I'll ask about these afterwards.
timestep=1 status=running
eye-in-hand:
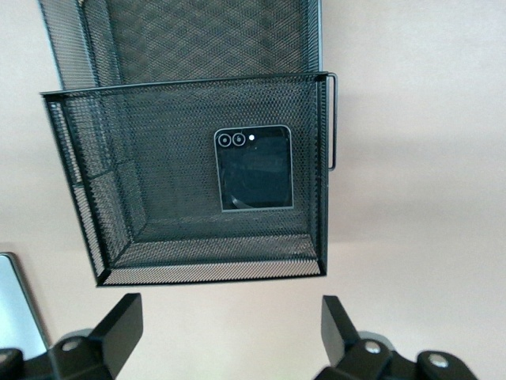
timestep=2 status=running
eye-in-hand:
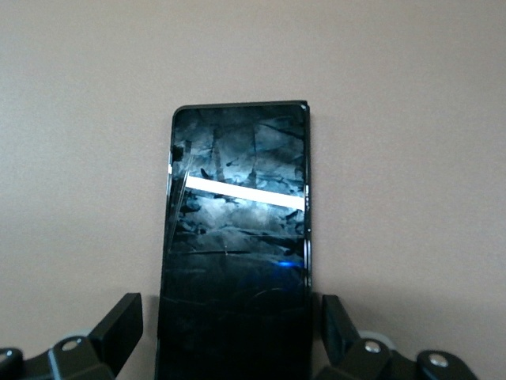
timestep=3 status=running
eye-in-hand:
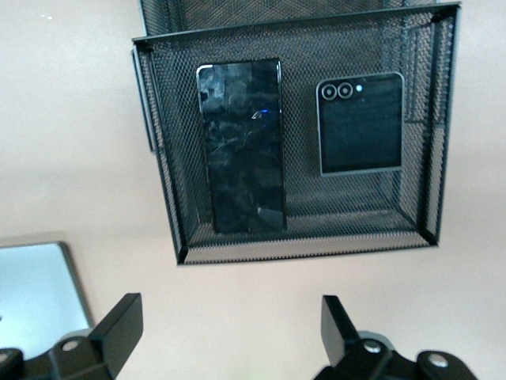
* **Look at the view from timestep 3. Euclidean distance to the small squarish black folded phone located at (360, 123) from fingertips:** 0.181 m.
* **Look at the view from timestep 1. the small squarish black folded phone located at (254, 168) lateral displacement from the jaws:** 0.011 m right.
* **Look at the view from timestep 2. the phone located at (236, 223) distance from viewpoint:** 0.149 m.
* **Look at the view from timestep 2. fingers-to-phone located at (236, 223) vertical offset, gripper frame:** 0.046 m up.
